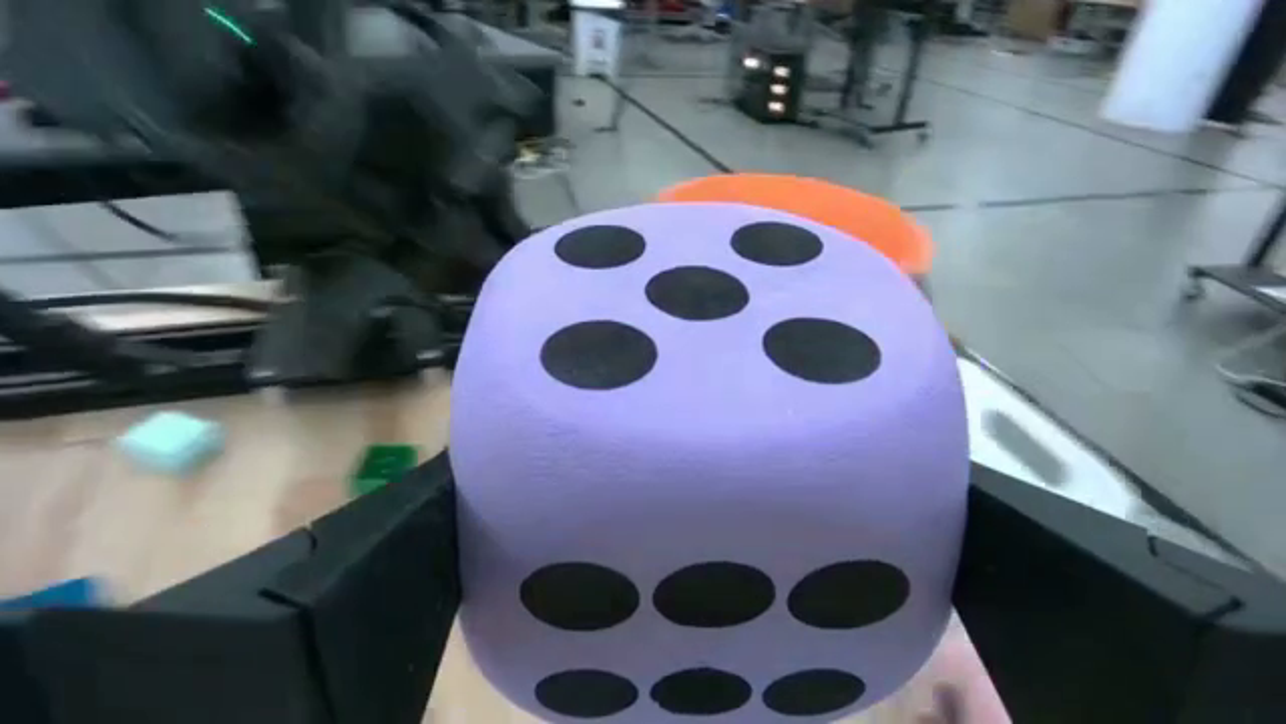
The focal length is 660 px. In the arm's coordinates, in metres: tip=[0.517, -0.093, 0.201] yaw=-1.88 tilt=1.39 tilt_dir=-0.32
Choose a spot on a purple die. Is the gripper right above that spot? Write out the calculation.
Purple die: at (712, 435)
Spot straight below the gripper: (707, 476)
Gap right in the image ≈ -0.003 m
Gap up in the image ≈ -0.020 m (as if seen from straight overhead; perspective puts the point's pixel above the landing spot)
Image right, in the arm's axes = (cos(yaw), sin(yaw)) = (cos(-1.88), sin(-1.88)) = (-0.304, -0.953)
Image up, in the arm's axes = (-sin(yaw), cos(yaw)) = (0.953, -0.304)
Move = gap right * image right + gap up * image up = -0.003 * (-0.304, -0.953) + (-0.020) * (0.953, -0.304) = (-0.018, 0.009) m
Goal = tip + move = (0.517, -0.093) + (-0.018, 0.009) = (0.499, -0.084) m
Distance to move = sqrt((-0.018)^2 + 0.009^2) = 0.02012 m
Lined up (within 0.02 m)? 0.02012 >= 0.02, so no
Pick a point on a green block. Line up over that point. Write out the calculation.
Green block: at (390, 459)
Spot straight below the gripper: (707, 476)
Gap right in the image ≈ -0.151 m
Gap up in the image ≈ 0.215 m
Image right, in the arm's axes = (cos(yaw), sin(yaw)) = (cos(-1.88), sin(-1.88)) = (-0.304, -0.953)
Image up, in the arm's axes = (-sin(yaw), cos(yaw)) = (0.953, -0.304)
Move = gap right * image right + gap up * image up = -0.151 * (-0.304, -0.953) + 0.215 * (0.953, -0.304) = (0.251, 0.079) m
Goal = tip + move = (0.517, -0.093) + (0.251, 0.079) = (0.768, -0.014) m
Distance to move = sqrt(0.251^2 + 0.079^2) = 0.263 m
Lined up before moving (within 0.02 m)? 0.263 >= 0.02, so no
